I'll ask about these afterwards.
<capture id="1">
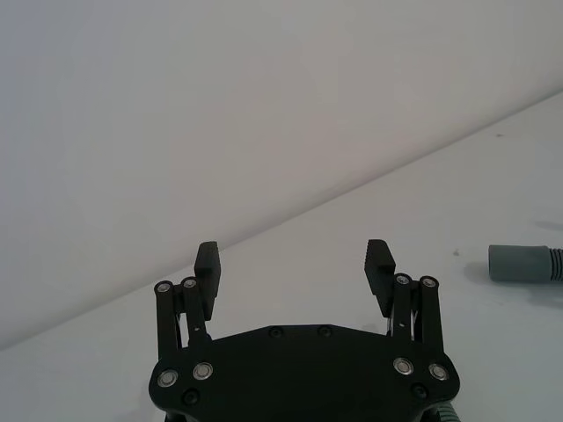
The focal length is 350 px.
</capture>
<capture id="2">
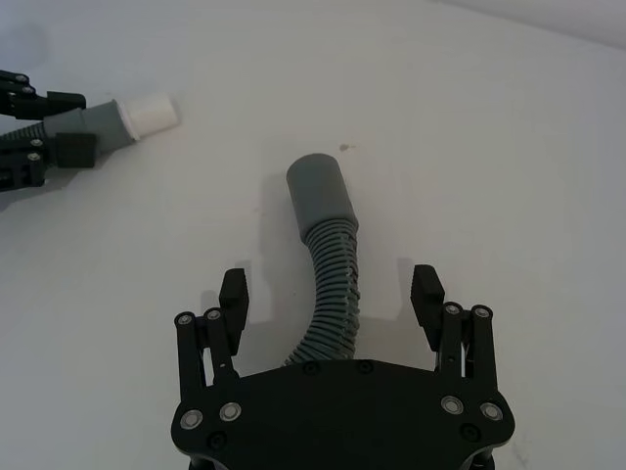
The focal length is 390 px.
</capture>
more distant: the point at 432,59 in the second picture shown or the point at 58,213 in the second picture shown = the point at 432,59 in the second picture shown
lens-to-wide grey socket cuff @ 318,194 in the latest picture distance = 15 cm
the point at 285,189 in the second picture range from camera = 19 cm
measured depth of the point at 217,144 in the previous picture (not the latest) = 35 cm
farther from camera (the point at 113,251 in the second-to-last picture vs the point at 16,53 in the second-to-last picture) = the point at 113,251 in the second-to-last picture
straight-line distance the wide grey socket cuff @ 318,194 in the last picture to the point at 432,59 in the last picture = 13 cm
